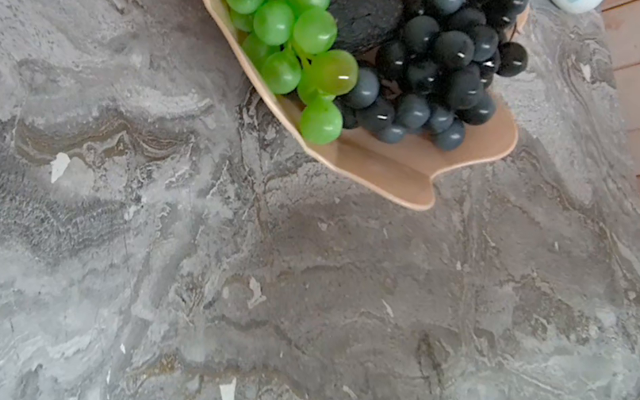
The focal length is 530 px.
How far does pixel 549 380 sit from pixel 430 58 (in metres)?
0.289

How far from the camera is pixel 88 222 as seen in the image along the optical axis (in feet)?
0.715

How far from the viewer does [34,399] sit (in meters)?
0.198

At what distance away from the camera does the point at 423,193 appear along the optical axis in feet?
0.915

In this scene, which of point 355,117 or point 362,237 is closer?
point 355,117

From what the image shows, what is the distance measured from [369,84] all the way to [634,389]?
0.450 metres

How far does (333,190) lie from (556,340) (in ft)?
0.851

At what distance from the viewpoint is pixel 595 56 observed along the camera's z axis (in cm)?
62.5

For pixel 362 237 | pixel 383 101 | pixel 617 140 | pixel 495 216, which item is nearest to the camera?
pixel 383 101

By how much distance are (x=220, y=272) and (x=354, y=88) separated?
0.106m

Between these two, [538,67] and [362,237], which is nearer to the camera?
[362,237]

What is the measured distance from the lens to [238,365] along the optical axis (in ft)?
0.885

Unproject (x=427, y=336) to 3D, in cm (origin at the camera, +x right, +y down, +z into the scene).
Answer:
(6.3, 7.9, 37.8)

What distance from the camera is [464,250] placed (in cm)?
41.8

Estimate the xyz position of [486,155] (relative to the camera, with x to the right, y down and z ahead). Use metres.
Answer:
(0.086, -0.024, 0.320)

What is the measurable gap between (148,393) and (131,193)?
3.24 inches

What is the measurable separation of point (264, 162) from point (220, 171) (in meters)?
0.030

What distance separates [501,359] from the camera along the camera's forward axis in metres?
0.435

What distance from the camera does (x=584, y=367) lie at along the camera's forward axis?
521 mm

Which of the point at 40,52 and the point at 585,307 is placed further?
the point at 585,307

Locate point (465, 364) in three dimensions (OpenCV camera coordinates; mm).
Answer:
(90, 100, 403)

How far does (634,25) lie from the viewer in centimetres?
71.2

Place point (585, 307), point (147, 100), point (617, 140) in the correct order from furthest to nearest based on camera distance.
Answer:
point (617, 140) > point (585, 307) > point (147, 100)
